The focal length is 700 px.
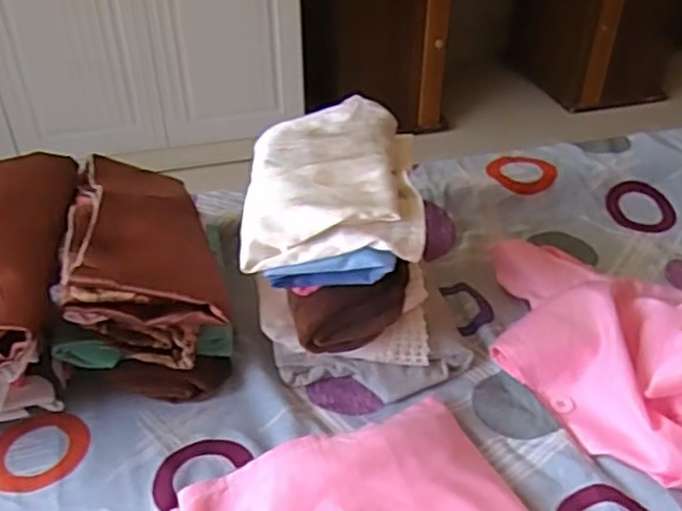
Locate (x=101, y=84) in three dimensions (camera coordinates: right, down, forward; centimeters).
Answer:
(-54.2, -38.7, 159.2)

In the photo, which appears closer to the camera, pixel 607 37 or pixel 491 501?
pixel 491 501

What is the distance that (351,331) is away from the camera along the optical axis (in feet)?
2.236

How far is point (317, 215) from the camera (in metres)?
0.643

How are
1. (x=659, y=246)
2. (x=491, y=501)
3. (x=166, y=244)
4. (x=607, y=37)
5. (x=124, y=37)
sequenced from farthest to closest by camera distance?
(x=607, y=37) > (x=124, y=37) > (x=659, y=246) > (x=166, y=244) > (x=491, y=501)

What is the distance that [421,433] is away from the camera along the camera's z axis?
63.8 centimetres

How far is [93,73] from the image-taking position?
1.576 m

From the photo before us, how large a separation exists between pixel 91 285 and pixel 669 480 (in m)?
0.538

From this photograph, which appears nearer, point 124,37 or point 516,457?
point 516,457

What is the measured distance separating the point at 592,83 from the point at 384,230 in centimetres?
148.2

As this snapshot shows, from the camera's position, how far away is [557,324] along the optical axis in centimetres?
73.2

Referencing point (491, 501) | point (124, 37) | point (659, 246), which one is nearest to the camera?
point (491, 501)

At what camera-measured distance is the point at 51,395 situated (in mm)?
683

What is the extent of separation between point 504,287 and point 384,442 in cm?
29.1

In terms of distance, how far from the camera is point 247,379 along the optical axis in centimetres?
74.1

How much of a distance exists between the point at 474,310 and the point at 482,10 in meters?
1.554

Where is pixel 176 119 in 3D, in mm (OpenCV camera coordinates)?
(-394, -325, 1678)

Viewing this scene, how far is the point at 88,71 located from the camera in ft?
5.154

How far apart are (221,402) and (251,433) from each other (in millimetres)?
58

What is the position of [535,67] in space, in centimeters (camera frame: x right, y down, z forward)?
(58.9, -56.8, 213.0)

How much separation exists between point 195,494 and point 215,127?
1.238 meters

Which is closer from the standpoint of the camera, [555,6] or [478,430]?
[478,430]

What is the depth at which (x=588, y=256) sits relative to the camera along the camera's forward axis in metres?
0.899
